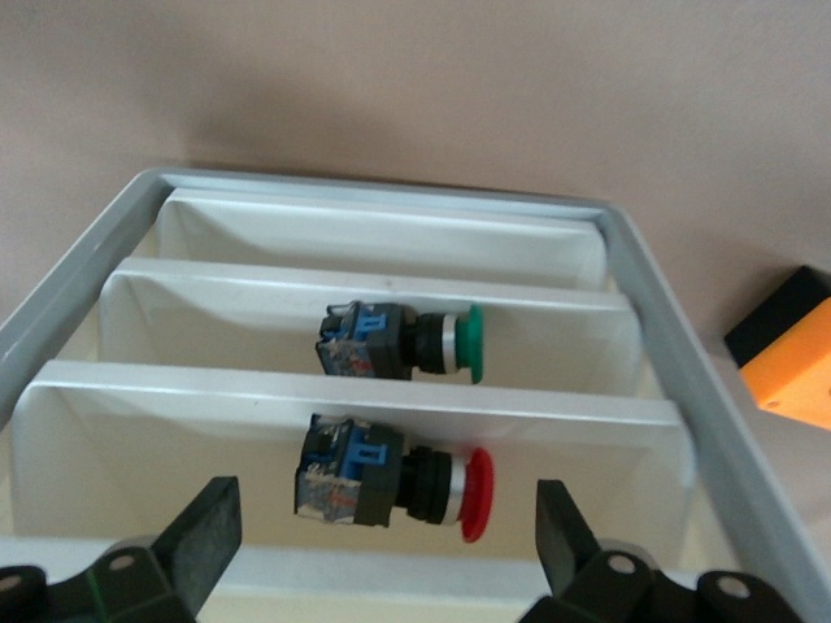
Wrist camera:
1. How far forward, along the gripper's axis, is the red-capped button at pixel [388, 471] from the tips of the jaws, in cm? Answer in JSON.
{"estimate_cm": 3.1}
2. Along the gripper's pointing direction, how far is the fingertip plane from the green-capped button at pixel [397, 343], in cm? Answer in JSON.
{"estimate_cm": 7.4}
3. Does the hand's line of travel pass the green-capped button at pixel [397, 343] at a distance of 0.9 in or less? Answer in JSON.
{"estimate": false}
